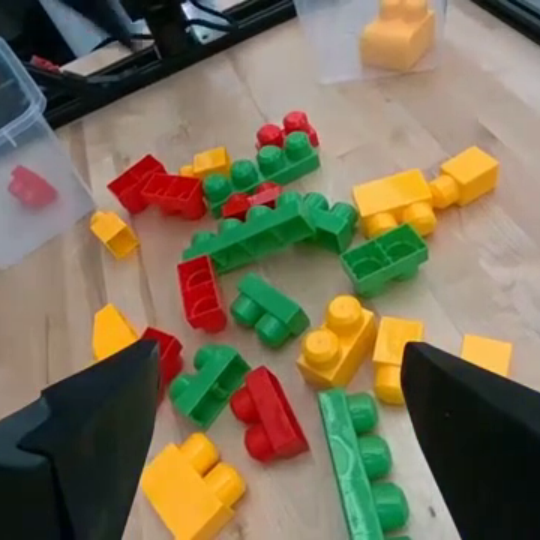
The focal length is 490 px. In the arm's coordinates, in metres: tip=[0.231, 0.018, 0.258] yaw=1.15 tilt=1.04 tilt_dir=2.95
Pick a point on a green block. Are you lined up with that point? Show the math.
Green block: at (374, 501)
Where the gripper would land if lowered vertically: (403, 533)
Offset right in the picture ≈ -0.012 m
Offset up in the picture ≈ 0.015 m
Picture right, in the arm's axes = (cos(yaw), sin(yaw)) = (cos(1.15), sin(1.15)) = (0.408, 0.913)
Picture up, in the arm's axes = (-sin(yaw), cos(yaw)) = (-0.913, 0.408)
Move = offset right × picture right + offset up × picture up = -0.012 × (0.408, 0.913) + 0.015 × (-0.913, 0.408) = (-0.019, -0.005) m
Target = tip + move = (0.231, 0.018) + (-0.019, -0.005) = (0.212, 0.013) m
Distance to move = √((-0.019)² + (-0.005)²) = 0.01965 m
Lined up (within 0.02 m)? 0.01965 < 0.02, so yes
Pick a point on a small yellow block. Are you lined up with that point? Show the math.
Small yellow block: at (116, 234)
Where the gripper would land if lowered vertically: (403, 533)
Offset right in the picture ≈ -0.236 m
Offset up in the picture ≈ 0.288 m
Picture right, in the arm's axes = (cos(yaw), sin(yaw)) = (cos(1.15), sin(1.15)) = (0.408, 0.913)
Picture up, in the arm's axes = (-sin(yaw), cos(yaw)) = (-0.913, 0.408)
Move = offset right × picture right + offset up × picture up = -0.236 × (0.408, 0.913) + 0.288 × (-0.913, 0.408) = (-0.359, -0.098) m
Target = tip + move = (0.231, 0.018) + (-0.359, -0.098) = (-0.128, -0.080) m
Distance to move = √((-0.359)² + (-0.098)²) = 0.372 m
Lined up (within 0.02 m)? 0.372 ≥ 0.02, so no
